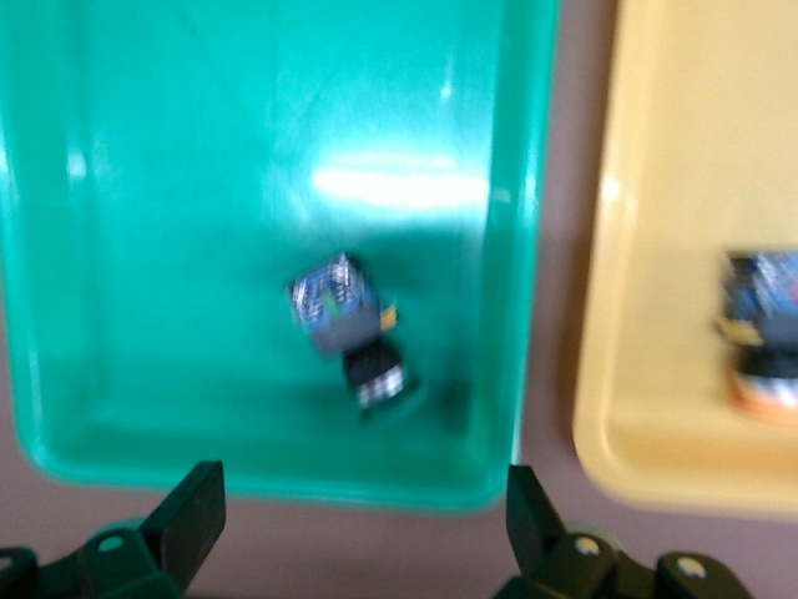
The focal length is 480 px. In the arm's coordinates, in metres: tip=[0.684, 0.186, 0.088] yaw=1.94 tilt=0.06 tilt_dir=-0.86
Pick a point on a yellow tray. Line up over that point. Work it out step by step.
Yellow tray: pixel (700, 175)
Where the gripper would land: (386, 404)
Offset right in the image ~ 0.150 m
Offset up in the image ~ 0.107 m
Image right, in the arm's axes = (cos(yaw), sin(yaw)) = (cos(1.94), sin(1.94)) = (-0.361, 0.933)
Image up, in the arm's axes = (-sin(yaw), cos(yaw)) = (-0.933, -0.361)
Move = offset right * image right + offset up * image up = 0.150 * (-0.361, 0.933) + 0.107 * (-0.933, -0.361) = (-0.154, 0.101) m
Goal = tip + move = (0.684, 0.186) + (-0.154, 0.101) = (0.530, 0.287) m
Length of the move = sqrt((-0.154)**2 + 0.101**2) = 0.184 m
Lined up to begin with (within 0.02 m)? 0.184 >= 0.02, so no
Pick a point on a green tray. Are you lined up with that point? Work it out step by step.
Green tray: pixel (197, 149)
Where the gripper would land: (386, 404)
Offset right in the image ~ -0.093 m
Offset up in the image ~ 0.125 m
Image right, in the arm's axes = (cos(yaw), sin(yaw)) = (cos(1.94), sin(1.94)) = (-0.361, 0.933)
Image up, in the arm's axes = (-sin(yaw), cos(yaw)) = (-0.933, -0.361)
Move = offset right * image right + offset up * image up = -0.093 * (-0.361, 0.933) + 0.125 * (-0.933, -0.361) = (-0.083, -0.132) m
Goal = tip + move = (0.684, 0.186) + (-0.083, -0.132) = (0.601, 0.054) m
Length of the move = sqrt((-0.083)**2 + (-0.132)**2) = 0.156 m
Lined up (within 0.02 m)? 0.156 >= 0.02, so no
